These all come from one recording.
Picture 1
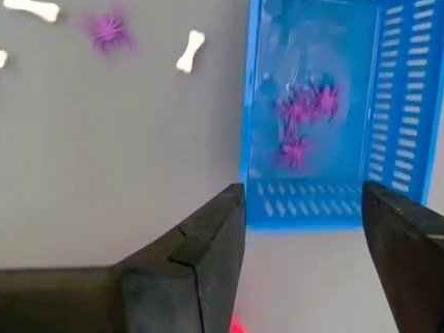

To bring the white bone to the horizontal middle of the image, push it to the right.
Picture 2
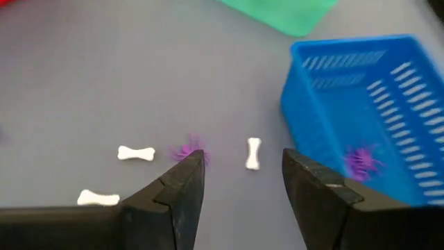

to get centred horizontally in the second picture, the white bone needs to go right.
